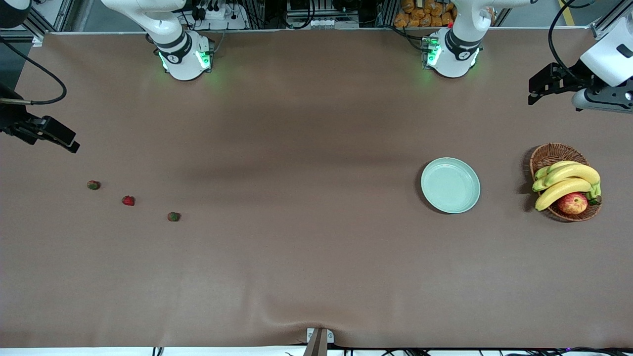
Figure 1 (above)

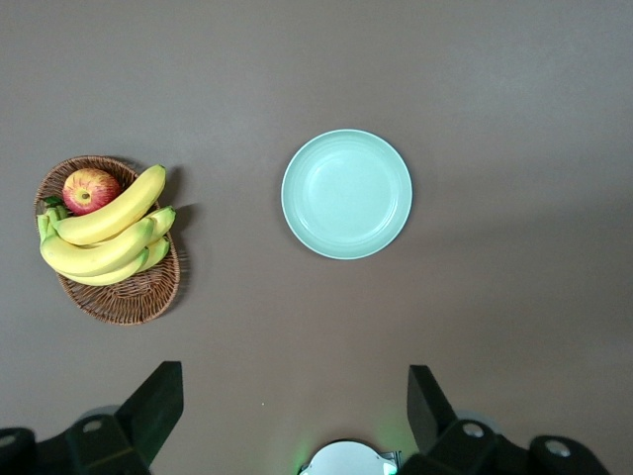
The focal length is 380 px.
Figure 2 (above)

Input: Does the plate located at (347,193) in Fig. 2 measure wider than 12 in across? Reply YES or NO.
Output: NO
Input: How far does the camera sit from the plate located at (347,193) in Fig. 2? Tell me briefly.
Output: Measured from the camera, the plate located at (347,193) in Fig. 2 is 23.9 in away.
